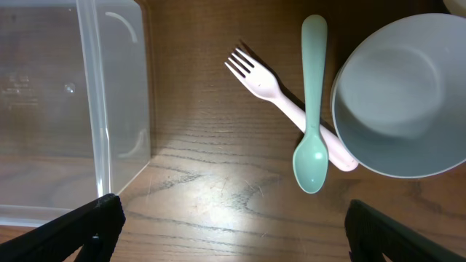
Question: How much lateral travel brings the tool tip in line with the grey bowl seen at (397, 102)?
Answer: 15 cm right.

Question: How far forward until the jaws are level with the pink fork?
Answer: 15 cm.

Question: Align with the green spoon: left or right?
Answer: Right.

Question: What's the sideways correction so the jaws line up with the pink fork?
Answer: 2 cm right.

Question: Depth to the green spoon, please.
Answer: 22 cm.

